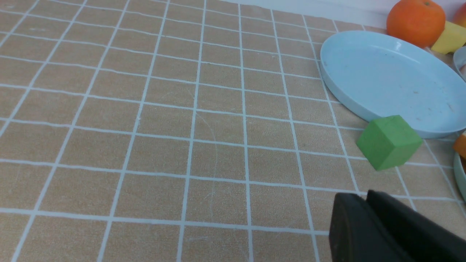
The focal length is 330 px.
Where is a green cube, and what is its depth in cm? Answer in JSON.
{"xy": [389, 142], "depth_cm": 27.9}
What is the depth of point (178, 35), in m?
0.384
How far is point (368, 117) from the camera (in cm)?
33.6
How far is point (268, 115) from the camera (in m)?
0.320
